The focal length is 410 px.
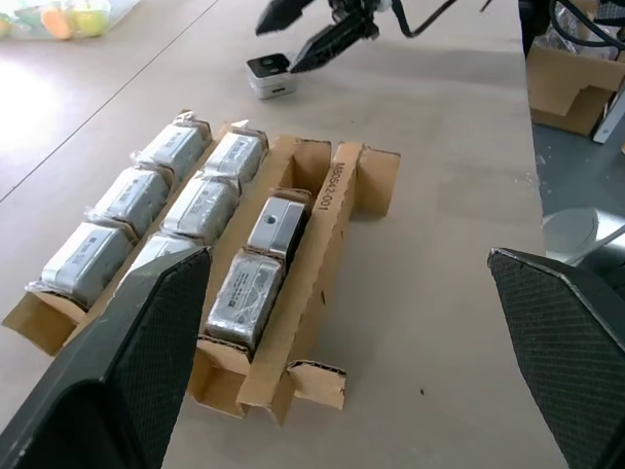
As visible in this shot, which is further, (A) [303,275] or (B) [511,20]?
(B) [511,20]

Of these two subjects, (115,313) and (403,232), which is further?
(403,232)

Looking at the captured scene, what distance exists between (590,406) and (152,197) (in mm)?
230

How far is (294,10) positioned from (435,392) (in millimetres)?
349

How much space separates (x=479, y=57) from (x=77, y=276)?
1.355 ft

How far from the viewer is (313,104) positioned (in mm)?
366

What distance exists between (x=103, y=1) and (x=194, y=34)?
9.6 centimetres

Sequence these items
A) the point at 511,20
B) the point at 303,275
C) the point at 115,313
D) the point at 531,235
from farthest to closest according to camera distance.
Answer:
the point at 511,20 > the point at 531,235 > the point at 303,275 > the point at 115,313

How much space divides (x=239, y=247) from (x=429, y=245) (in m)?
0.121

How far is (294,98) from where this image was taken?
1.223 ft

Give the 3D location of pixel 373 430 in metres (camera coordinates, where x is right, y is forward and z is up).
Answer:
(0.028, 0.184, -0.090)

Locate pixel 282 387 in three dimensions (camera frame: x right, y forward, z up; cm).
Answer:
(-1.3, 17.4, -6.6)

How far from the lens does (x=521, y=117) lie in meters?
0.345

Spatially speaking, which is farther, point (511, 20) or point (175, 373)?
point (511, 20)

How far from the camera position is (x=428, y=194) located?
290 millimetres

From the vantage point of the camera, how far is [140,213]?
23.1 centimetres

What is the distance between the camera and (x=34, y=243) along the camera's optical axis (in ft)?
0.841

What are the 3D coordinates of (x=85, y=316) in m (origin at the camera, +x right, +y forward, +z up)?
(-0.113, 0.199, -0.041)

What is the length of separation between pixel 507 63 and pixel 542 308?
403mm

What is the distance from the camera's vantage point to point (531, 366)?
3.30 inches

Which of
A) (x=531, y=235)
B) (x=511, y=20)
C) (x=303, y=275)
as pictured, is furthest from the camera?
(x=511, y=20)

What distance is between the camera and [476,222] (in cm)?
27.2

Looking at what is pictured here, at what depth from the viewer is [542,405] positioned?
3.17 inches
